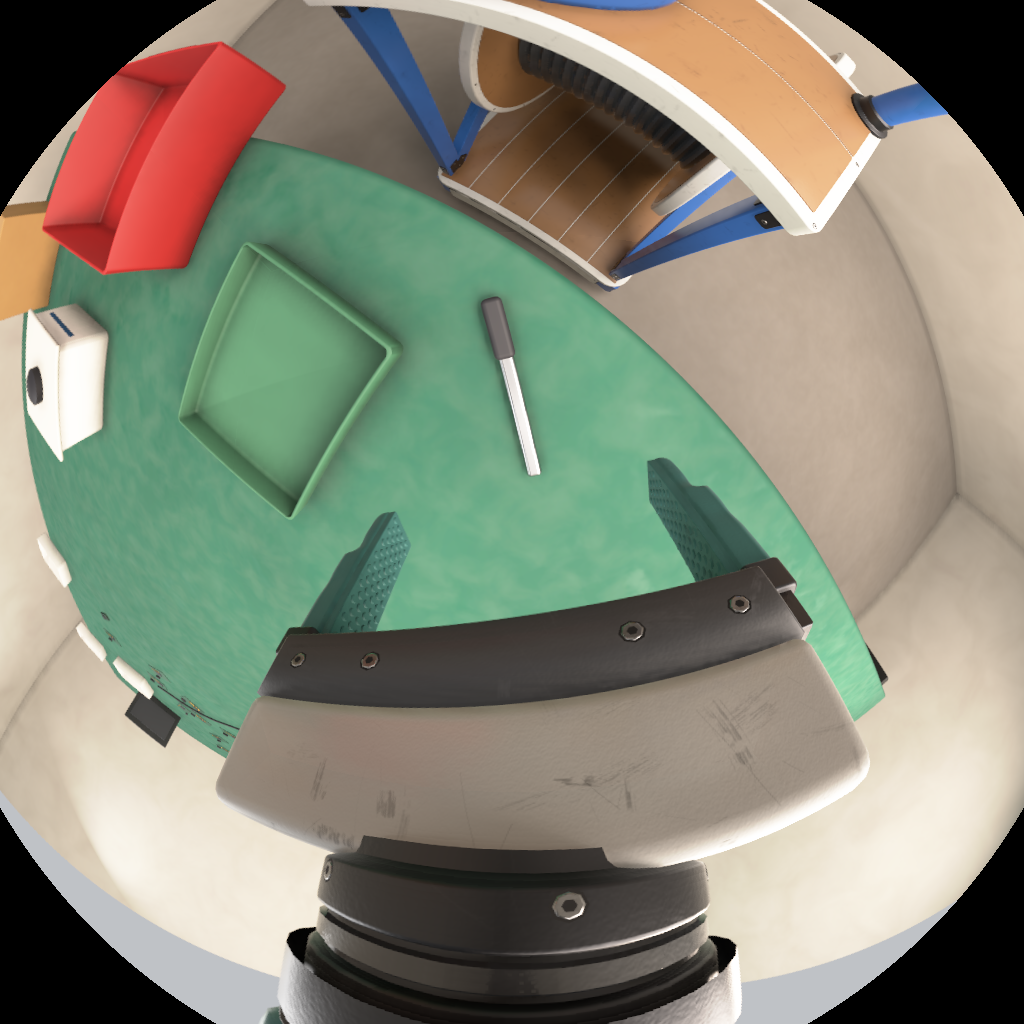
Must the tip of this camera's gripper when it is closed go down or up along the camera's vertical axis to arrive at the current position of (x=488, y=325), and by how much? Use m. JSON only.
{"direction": "up", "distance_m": 0.149}

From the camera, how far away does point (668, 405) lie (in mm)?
301

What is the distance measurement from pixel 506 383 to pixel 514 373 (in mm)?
11

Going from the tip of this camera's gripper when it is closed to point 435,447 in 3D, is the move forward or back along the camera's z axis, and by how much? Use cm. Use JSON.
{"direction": "forward", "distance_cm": 17.6}

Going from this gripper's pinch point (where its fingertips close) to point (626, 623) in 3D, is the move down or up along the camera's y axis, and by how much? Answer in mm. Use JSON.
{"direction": "down", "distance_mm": 22}

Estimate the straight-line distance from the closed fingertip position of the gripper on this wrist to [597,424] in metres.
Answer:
0.19

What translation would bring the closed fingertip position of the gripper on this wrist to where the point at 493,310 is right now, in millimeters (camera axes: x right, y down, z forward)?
(-19, -160, 103)

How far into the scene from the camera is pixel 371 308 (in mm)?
262

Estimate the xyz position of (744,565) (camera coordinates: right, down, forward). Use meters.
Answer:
(0.058, 0.013, 0.076)

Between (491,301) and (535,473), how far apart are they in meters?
0.16

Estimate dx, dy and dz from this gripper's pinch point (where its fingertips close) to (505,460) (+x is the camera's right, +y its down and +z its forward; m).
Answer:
(-0.010, -0.046, 0.182)

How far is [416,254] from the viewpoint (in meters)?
0.24

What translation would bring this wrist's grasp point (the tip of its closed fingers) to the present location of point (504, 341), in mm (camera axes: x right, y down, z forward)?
(-10, -137, 116)

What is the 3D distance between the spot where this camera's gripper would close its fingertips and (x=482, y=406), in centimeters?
18.3

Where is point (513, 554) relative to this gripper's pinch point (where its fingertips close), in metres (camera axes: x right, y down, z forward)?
(-0.002, 0.049, 0.237)

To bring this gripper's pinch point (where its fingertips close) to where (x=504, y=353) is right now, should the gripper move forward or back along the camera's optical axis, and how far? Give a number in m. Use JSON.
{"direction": "forward", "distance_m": 0.122}

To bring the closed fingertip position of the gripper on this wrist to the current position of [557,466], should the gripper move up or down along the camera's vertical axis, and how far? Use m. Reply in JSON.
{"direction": "up", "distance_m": 0.041}

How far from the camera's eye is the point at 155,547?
41.9 centimetres

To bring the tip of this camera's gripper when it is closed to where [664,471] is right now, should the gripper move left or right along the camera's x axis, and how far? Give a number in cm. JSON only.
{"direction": "right", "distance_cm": 5.5}
